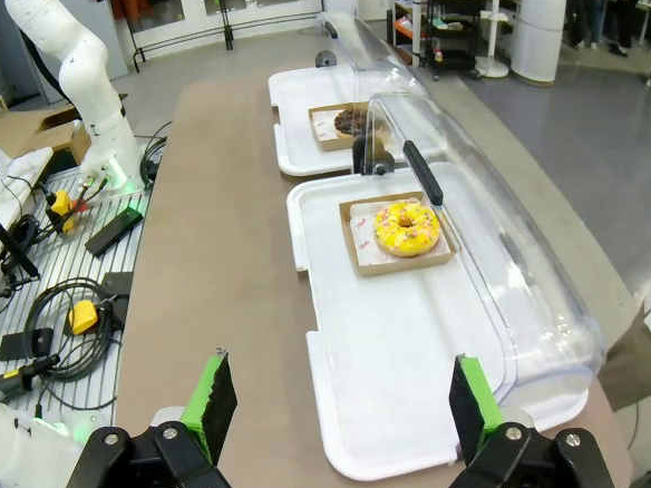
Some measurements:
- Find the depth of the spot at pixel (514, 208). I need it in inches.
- around 14.8 inches
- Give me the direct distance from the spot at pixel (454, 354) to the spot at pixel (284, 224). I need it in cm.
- around 32.3 centimeters
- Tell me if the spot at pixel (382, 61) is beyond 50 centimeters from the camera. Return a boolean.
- true
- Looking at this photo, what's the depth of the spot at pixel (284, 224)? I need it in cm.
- around 62.9 centimeters
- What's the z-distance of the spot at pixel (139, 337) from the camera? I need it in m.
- around 0.502 meters
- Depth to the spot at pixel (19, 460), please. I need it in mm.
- around 355 millimeters
